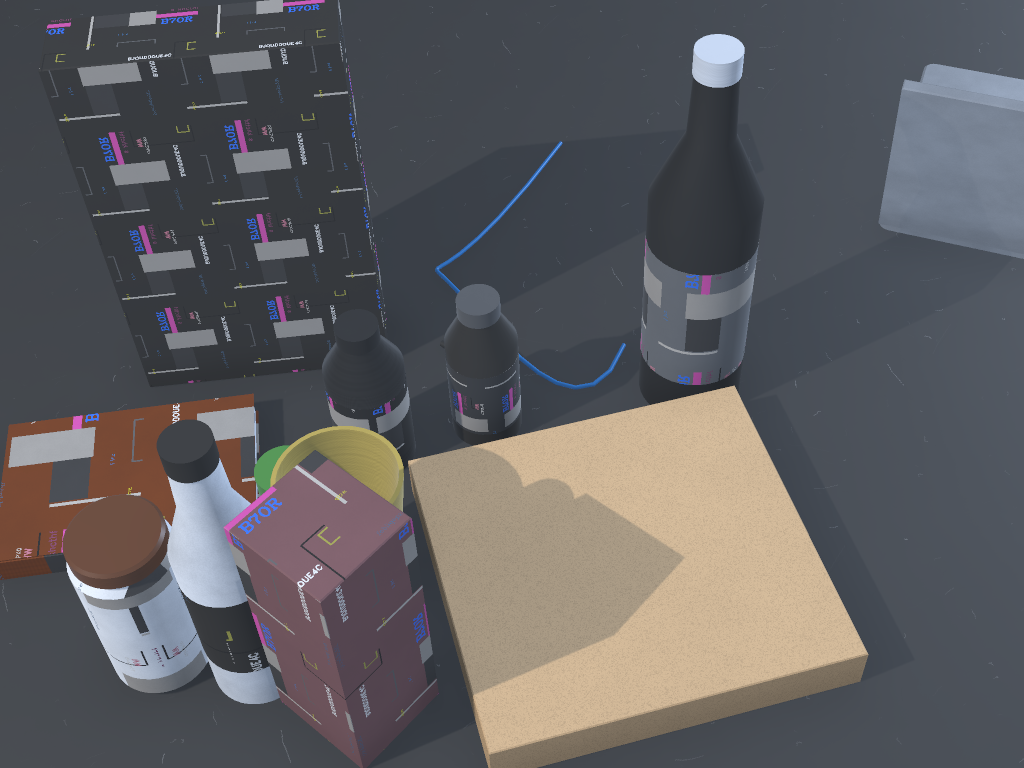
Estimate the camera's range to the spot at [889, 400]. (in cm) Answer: 103.7 centimetres
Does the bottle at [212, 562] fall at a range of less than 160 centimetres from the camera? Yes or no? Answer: Yes
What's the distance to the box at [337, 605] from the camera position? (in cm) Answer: 72.9 centimetres
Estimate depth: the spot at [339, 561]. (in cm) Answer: 72.9 centimetres
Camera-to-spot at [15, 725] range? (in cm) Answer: 88.7 centimetres
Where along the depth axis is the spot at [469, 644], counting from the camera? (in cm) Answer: 87.4 centimetres
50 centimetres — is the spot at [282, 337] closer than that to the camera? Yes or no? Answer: No
